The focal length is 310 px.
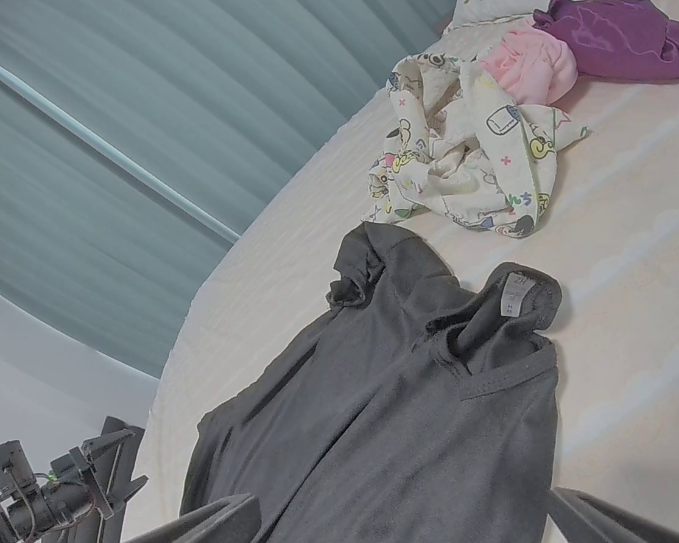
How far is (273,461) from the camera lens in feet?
0.986

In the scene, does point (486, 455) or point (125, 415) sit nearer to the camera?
point (486, 455)

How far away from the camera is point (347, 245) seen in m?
0.400

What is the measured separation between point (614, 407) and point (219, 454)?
473mm

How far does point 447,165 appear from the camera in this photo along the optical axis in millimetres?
295

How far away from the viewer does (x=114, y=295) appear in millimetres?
1959

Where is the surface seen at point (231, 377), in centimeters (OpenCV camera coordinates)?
(-20.0, 18.3, 54.3)

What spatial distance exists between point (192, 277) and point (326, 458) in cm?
192.6

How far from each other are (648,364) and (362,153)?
0.712 meters

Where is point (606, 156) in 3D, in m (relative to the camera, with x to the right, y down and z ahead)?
(0.221, -0.113, 0.212)

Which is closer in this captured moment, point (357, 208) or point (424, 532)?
point (424, 532)

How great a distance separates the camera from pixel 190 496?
0.381 m

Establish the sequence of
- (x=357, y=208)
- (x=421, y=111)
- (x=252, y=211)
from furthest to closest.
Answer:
(x=252, y=211)
(x=357, y=208)
(x=421, y=111)

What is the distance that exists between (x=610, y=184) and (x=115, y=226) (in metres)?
2.142

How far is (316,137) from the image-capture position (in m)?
1.542

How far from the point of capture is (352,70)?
137.2 cm

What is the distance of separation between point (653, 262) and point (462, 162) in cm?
20.0

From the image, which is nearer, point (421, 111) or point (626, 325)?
point (626, 325)

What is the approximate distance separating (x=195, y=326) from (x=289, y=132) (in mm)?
986

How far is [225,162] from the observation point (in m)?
1.584

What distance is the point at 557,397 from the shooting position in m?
0.142

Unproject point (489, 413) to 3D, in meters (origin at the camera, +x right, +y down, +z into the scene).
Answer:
(0.089, 0.084, 0.162)

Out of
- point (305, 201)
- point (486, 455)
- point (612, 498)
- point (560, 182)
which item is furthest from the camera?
point (305, 201)
